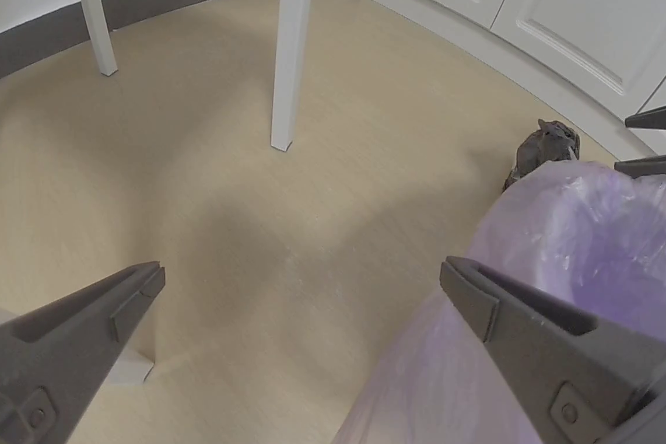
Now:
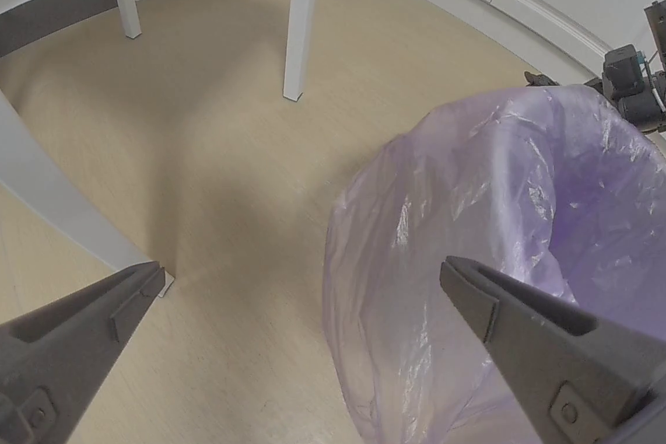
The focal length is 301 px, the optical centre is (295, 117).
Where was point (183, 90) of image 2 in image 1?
[160, 138]
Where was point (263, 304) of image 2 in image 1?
[253, 391]
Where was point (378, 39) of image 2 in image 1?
[373, 73]
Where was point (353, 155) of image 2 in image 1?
[349, 213]
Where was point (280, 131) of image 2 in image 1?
[267, 187]
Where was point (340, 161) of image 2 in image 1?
[335, 222]
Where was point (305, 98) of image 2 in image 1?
[295, 146]
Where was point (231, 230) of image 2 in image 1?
[215, 307]
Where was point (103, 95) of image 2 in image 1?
[73, 143]
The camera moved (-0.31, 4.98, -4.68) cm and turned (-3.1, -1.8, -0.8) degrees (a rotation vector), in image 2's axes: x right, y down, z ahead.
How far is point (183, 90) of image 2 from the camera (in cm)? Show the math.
Same point in image 1: (160, 138)
Lens distortion: too large to triangulate
Estimated depth ≈ 47.8 cm
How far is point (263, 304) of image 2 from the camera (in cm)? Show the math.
Same point in image 1: (253, 391)
Lens distortion: too large to triangulate
Estimated depth ≈ 28.3 cm
